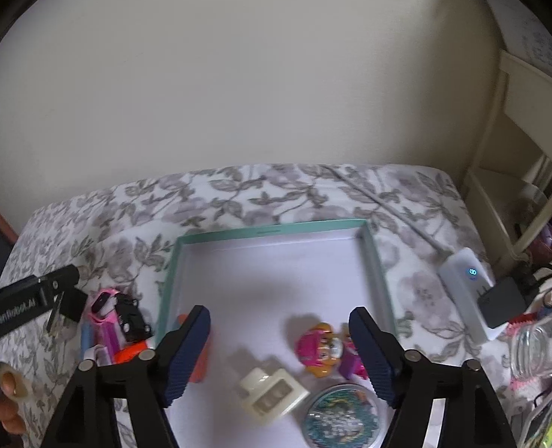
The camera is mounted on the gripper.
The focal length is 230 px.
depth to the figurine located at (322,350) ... 0.16 m
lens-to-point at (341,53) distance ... 0.26 m
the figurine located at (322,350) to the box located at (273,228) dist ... 0.14 m
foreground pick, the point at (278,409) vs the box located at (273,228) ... The point at (278,409)
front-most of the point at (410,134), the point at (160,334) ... The point at (160,334)
